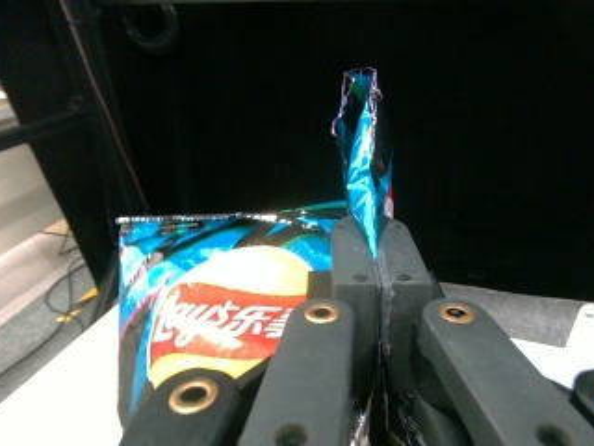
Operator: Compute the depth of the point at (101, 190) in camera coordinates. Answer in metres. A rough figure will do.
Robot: 1.4 meters.
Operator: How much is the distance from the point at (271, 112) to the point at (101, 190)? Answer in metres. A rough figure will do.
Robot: 0.6 meters.
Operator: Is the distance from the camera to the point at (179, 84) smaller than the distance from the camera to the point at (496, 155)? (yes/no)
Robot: No.
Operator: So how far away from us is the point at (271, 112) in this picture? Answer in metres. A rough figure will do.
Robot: 1.3 meters.
